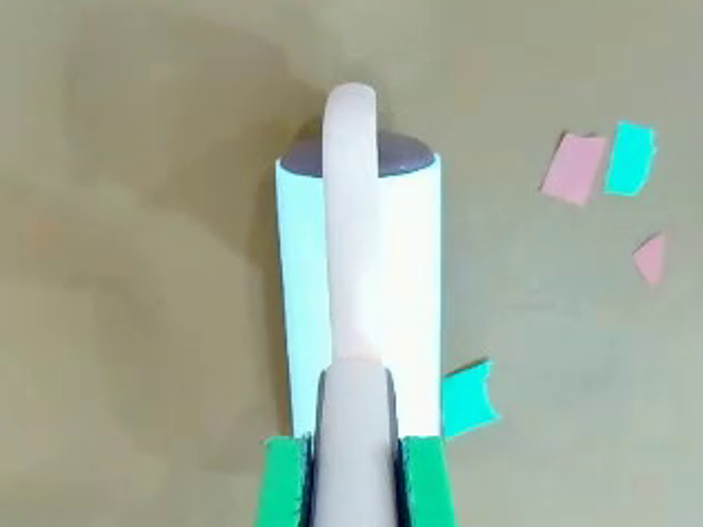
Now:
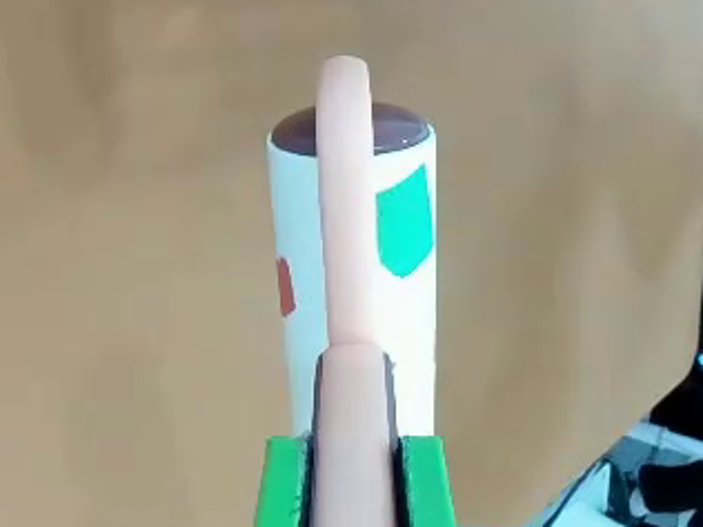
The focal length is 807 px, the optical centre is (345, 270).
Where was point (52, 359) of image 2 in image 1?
[598, 466]
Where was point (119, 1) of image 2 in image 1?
out of view
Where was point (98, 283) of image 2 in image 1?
[661, 396]
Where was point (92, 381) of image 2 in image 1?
[620, 489]
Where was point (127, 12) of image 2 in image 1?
out of view
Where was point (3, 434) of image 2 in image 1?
out of view
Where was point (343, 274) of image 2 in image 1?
moved
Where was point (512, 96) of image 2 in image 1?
out of view
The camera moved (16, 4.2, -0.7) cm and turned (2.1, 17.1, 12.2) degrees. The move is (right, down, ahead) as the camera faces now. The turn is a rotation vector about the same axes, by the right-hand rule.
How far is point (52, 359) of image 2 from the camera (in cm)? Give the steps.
In image 1: (598, 466)
Lens distortion: too large to triangulate
Depth by eye ≈ 35.4 cm
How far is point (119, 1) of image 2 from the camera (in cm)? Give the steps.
In image 1: out of view, so can't triangulate
Depth by eye ≈ 34.5 cm
